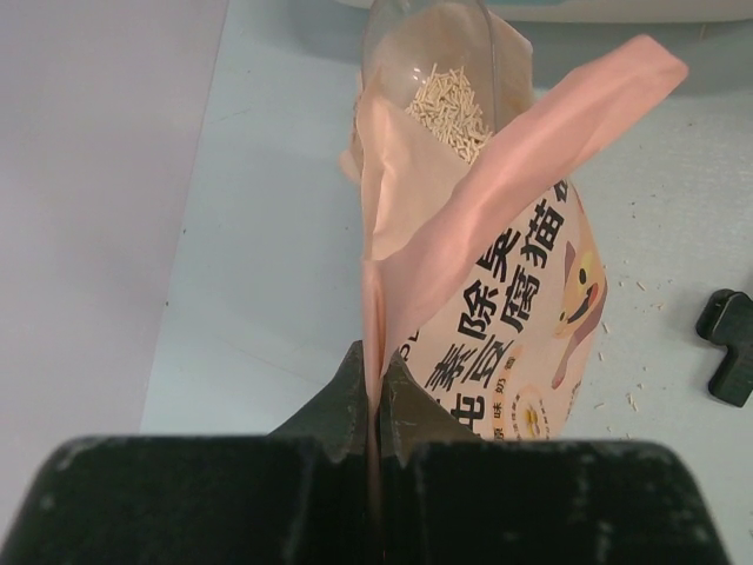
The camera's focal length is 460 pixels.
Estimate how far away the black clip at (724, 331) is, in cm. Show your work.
True size ≈ 7.4 cm
Edges: (724, 290), (724, 401)
Apparent size = 401 - 290 = 111 px
Distance = focal length · true size / apparent size = 460 · 7.4 / 111 = 30.7 cm
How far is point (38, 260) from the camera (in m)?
0.430
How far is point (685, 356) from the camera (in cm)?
31.8
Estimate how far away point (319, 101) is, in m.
0.466
